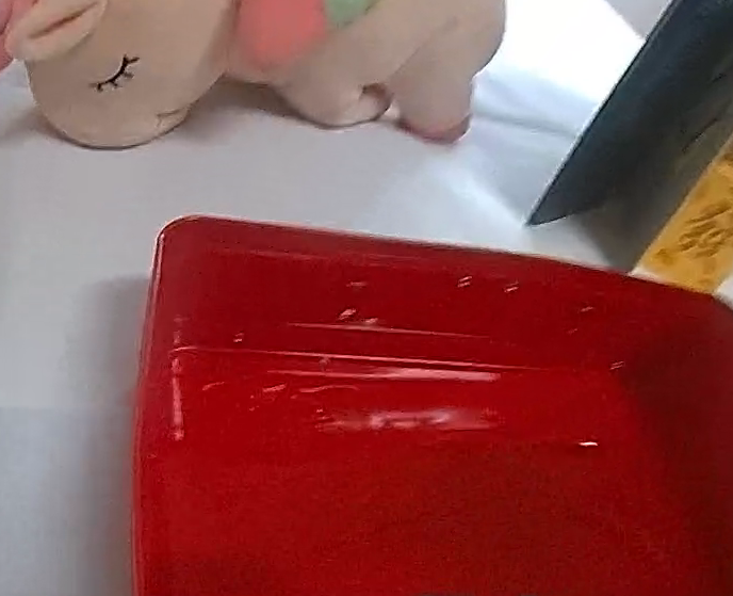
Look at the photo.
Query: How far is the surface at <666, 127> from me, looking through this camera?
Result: The surface at <666, 127> sits about 14.6 inches away.
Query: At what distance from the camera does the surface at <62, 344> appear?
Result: Its depth is about 9.4 inches.
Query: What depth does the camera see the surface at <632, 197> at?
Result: Close to 16.4 inches.
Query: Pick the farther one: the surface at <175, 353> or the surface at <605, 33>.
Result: The surface at <605, 33> lies farther out.
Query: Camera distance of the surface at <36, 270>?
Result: The surface at <36, 270> sits about 10.3 inches away.
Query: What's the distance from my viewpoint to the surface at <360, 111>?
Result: Looks like 15.4 inches.
